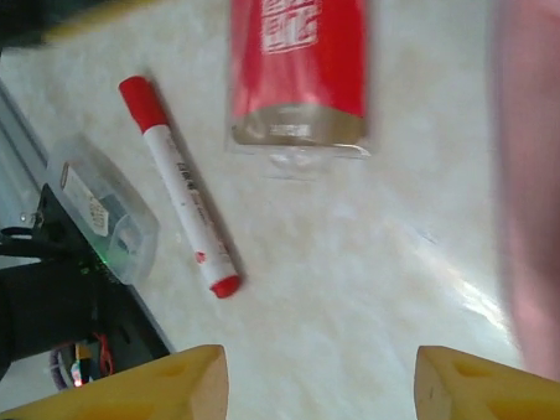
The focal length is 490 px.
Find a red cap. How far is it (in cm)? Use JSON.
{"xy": [144, 103], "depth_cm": 28.7}
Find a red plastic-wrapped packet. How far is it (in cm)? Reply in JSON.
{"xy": [300, 20], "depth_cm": 21.6}
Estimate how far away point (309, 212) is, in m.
0.23
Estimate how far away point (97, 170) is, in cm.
34.3
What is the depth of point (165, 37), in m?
0.29
